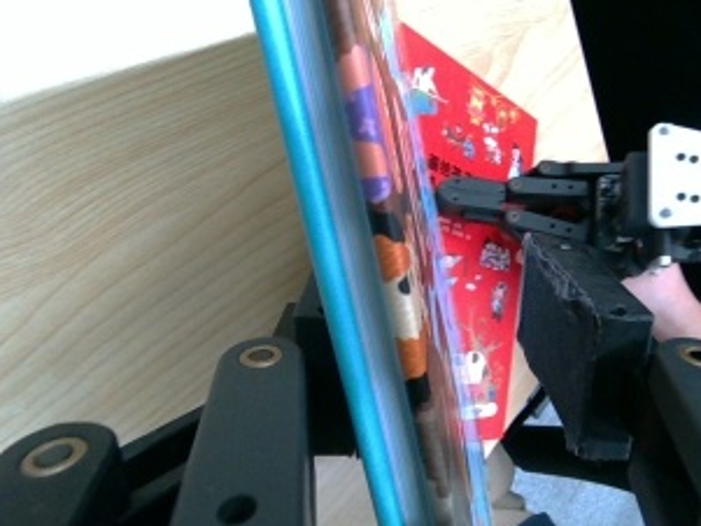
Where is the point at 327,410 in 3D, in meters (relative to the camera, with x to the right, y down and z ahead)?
(-0.004, 0.023, 0.080)

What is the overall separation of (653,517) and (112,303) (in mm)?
200

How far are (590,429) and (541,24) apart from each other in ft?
1.385

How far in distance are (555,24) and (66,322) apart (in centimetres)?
43.1

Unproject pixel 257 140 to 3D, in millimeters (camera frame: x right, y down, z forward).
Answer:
(-44, -59, 250)

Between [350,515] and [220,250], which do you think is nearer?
[220,250]

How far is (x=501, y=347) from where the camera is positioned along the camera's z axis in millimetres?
357

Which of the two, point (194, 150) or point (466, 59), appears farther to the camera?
point (466, 59)

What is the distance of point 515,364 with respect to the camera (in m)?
0.380

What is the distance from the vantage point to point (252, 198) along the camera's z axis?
24.9 centimetres

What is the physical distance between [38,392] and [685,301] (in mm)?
365

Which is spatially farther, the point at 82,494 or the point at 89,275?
the point at 89,275

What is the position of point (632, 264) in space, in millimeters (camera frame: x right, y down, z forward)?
(163, 1, 277)

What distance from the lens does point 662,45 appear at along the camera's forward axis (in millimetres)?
687

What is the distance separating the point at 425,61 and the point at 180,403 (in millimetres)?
235

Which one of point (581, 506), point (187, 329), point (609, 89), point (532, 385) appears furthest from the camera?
point (581, 506)

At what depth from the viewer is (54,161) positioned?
19.8cm

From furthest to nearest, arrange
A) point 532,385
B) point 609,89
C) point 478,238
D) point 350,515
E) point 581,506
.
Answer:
point 581,506
point 609,89
point 532,385
point 478,238
point 350,515

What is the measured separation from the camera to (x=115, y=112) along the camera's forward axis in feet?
0.693

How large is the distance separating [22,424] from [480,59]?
34.2cm

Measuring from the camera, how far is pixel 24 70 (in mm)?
193

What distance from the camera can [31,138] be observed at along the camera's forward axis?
194 millimetres

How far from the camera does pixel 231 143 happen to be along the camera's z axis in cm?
24.2
